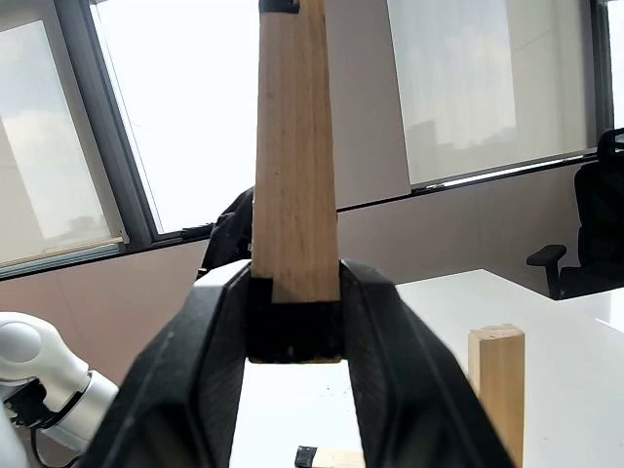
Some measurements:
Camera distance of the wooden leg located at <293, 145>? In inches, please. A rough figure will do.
4 in
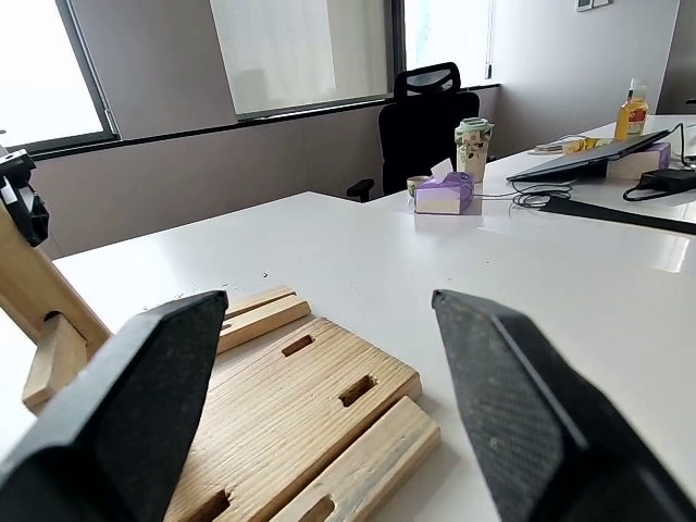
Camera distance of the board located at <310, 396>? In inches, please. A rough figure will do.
11 in
